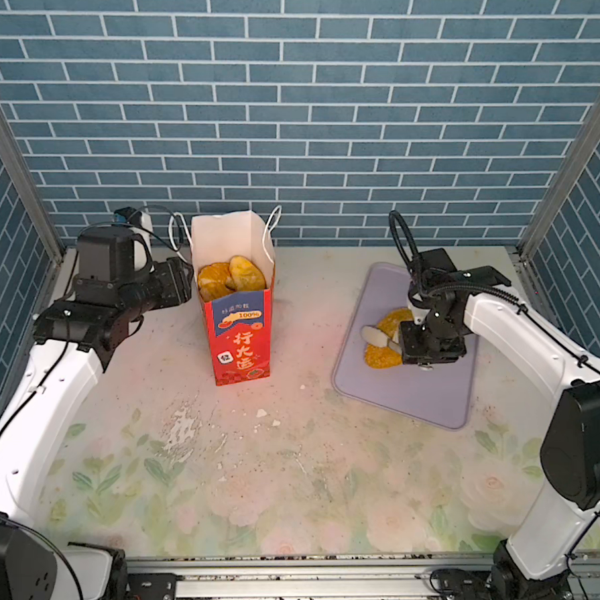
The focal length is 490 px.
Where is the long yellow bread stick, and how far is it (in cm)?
(243, 275), 98.7 cm
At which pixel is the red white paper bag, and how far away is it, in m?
(231, 256), 1.028 m
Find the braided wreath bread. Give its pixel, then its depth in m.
(212, 285), 0.968 m
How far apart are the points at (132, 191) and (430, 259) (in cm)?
72.2
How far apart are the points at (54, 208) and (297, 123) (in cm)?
62.3
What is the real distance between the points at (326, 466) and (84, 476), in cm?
43.4
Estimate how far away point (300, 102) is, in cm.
98.4
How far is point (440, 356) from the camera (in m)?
0.81
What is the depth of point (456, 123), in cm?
101.9
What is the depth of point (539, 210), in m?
1.19
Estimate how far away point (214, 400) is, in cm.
98.2
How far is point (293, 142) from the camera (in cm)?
105.5
